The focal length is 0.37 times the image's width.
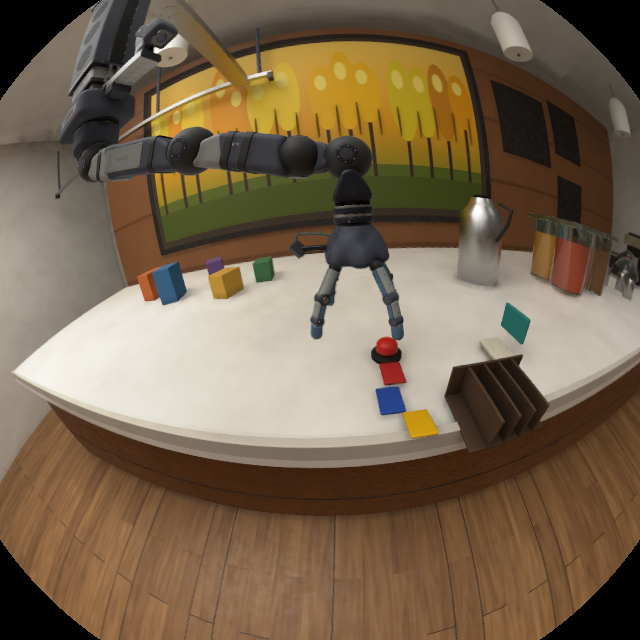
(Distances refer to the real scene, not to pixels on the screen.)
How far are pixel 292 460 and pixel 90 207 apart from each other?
4.391 m

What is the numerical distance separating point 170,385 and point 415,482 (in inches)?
34.35

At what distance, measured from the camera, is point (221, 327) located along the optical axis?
0.789 m

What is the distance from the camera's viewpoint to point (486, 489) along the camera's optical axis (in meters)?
0.798

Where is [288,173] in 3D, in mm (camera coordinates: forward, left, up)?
(288, 45, 210)

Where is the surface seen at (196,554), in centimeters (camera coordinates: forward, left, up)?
(62.8, 62.4, -118.5)

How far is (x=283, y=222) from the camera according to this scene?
65.72 inches

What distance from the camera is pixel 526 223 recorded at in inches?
58.57

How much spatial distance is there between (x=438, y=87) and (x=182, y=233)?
2.500 metres

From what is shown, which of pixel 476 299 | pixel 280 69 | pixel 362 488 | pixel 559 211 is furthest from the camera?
pixel 559 211

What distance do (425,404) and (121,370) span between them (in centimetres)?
89.9

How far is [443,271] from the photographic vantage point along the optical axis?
110.7 centimetres

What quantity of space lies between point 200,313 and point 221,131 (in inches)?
59.50

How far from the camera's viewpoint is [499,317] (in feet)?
2.091

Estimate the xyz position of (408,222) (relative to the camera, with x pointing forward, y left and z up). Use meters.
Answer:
(1.632, -0.692, 0.762)

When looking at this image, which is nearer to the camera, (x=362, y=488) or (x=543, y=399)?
(x=543, y=399)

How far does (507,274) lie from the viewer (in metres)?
1.016

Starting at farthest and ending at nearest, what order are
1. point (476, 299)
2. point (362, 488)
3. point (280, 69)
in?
point (280, 69), point (476, 299), point (362, 488)

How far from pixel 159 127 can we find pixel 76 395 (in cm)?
217.7

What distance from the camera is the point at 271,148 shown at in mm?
261

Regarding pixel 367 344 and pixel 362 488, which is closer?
pixel 367 344

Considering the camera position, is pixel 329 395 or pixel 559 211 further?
pixel 559 211

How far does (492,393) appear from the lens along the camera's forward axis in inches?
12.70
